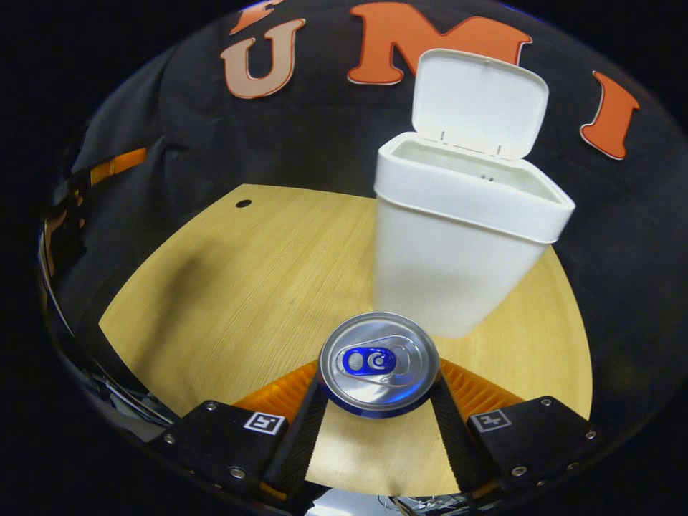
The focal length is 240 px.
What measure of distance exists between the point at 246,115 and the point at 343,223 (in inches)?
16.73

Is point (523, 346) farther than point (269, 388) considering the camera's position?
Yes

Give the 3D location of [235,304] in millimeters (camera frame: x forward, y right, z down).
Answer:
(250, -132, 62)

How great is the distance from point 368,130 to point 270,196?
0.856 ft

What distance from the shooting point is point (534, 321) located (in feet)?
0.698

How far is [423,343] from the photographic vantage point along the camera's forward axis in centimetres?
9.9

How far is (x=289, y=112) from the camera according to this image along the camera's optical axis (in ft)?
1.364

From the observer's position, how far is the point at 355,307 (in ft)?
0.815

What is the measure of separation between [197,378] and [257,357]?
8.2 centimetres

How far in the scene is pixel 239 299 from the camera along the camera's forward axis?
25.7cm

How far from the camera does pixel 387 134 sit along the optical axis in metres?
0.413

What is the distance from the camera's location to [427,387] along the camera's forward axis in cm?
8.8

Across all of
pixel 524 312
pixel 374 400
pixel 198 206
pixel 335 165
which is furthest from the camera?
pixel 198 206

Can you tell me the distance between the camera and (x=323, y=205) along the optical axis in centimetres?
41.7

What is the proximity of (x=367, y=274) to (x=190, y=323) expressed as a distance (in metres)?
0.238

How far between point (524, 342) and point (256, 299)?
1.074 feet

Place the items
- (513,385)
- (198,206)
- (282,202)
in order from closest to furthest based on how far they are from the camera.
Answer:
1. (513,385)
2. (282,202)
3. (198,206)

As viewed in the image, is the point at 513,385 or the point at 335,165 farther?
the point at 335,165

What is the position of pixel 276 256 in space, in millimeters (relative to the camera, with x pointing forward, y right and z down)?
(312, -95, -2)

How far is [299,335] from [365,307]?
0.081 metres

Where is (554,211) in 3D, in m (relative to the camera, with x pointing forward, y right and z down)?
(0.104, 0.141, -0.039)

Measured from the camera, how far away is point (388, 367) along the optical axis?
93 mm

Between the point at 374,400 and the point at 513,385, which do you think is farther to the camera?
the point at 513,385
